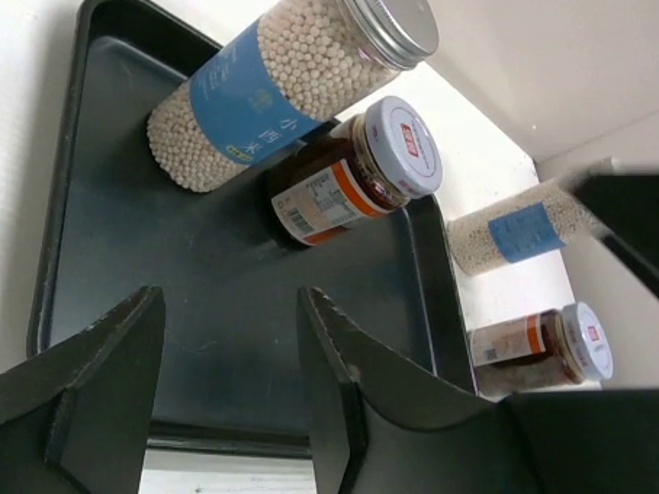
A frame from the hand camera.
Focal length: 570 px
1. I need to center on the jar at (354, 25). Shift left or right?
right
2. Are my fingertips within 7.8 inches of the black rectangular tray at (127, 231)?
yes
3. Tell me whether the jaws would still fall short of the red logo at (407, 130) once pushed 4 inches along their axis.
yes
4. how much to nudge the hand left or right for the red logo at (407, 130)
Answer in inches.
right: 3.9 inches
